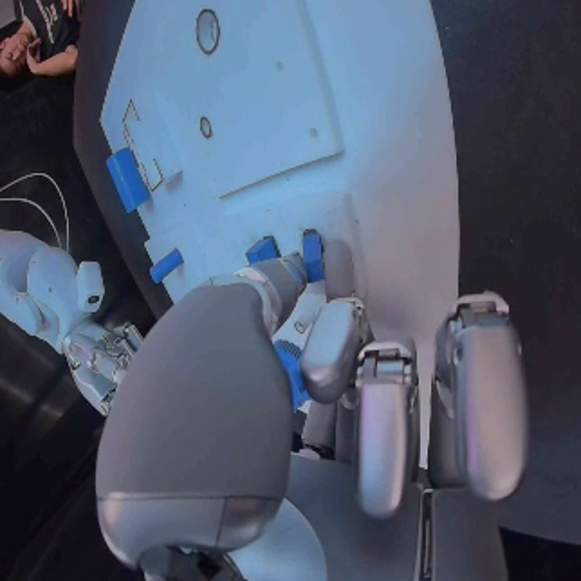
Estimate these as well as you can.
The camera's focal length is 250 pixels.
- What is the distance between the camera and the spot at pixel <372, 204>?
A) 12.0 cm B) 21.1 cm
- A) 12.0 cm
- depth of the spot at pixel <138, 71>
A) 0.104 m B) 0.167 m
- B) 0.167 m
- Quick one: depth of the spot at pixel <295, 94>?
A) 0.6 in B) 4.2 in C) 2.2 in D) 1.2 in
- B) 4.2 in
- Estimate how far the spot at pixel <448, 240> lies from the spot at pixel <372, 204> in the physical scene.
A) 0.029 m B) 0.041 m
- B) 0.041 m
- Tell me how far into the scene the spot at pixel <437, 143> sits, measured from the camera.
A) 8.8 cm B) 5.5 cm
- A) 8.8 cm
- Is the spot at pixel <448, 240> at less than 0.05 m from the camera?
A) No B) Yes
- A) No
